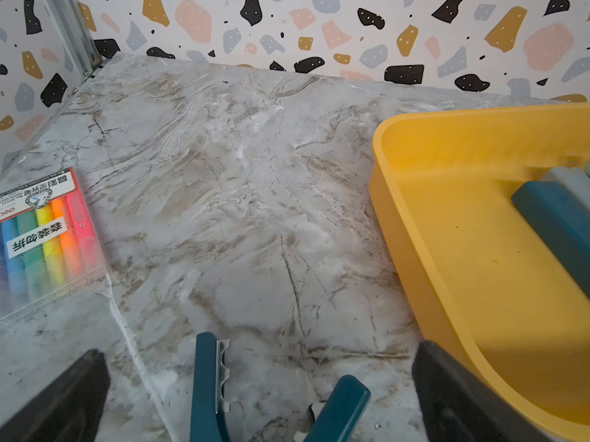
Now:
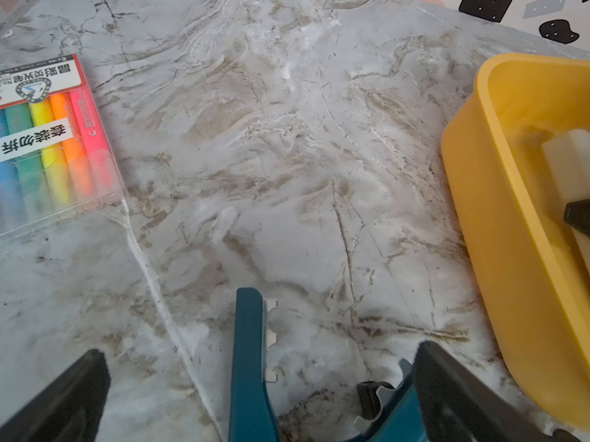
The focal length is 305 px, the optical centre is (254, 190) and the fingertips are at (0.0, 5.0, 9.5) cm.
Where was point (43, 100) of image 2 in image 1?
[45, 205]
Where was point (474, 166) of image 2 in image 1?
[383, 205]
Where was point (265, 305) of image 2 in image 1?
[220, 345]
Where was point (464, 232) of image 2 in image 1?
[392, 261]
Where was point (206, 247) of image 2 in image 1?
[174, 305]
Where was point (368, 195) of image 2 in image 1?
[311, 242]
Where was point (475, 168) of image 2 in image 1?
[383, 207]
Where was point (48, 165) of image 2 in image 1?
[47, 255]
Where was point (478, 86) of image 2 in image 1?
[374, 145]
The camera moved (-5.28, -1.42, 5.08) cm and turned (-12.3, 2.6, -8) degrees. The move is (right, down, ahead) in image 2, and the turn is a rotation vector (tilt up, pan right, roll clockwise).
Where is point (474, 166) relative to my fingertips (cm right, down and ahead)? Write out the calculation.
Same point in image 1: (383, 205)
Lens distortion: small
Corrected for the turn = (383, 205) rotated by (12.3, -2.6, 8) degrees = (369, 156)
Disparity in x = 369 − 474 = -105 px
Pixels from centre = 369 − 254 = 115 px
Depth = (focal length × move right − pixels from centre × move ahead) / disparity = (305 × (-5.28) − 115 × 5.08) / (-105) = (-1610.4 − 584.2) / (-105) = -2194.6 / (-105) = 20.9 cm
Right of the camera = (x − centre x) × depth / focal length = (474 − 254) × 20.9 / 305 = 15.1 cm
Down from the camera = (y − centre y) × depth / focal length = (166 − 190) × 20.9 / 305 = -1.6 cm
Offset = (right, down, depth) − fingertips = (15.1, -1.6, 20.9) − (0.0, 5.0, 9.5) = (15.1, -6.6, 11.4) cm
Is that point where the fingertips would close? no
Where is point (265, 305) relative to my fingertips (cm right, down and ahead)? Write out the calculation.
Same point in image 1: (220, 345)
Lens distortion: small
Corrected for the turn = (220, 345) rotated by (12.3, -2.6, 8) degrees = (194, 264)
Disparity in x = 194 − 265 = -71 px
Pixels from centre = 194 − 254 = -60 px
Depth = (focal length × move right − pixels from centre × move ahead) / disparity = (305 × (-5.28) − (-60) × 5.08) / (-71) = (-1610.4 − (-304.8)) / (-71) = -1305.6 / (-71) = 18.4 cm
Right of the camera ≈ 0.7 cm
Down from the camera ≈ 6.5 cm
Offset = (right, down, depth) − fingertips = (0.7, 6.5, 18.4) − (0.0, 5.0, 9.5) = (0.7, 1.5, 8.9) cm
Is that point where the fingertips would close? no
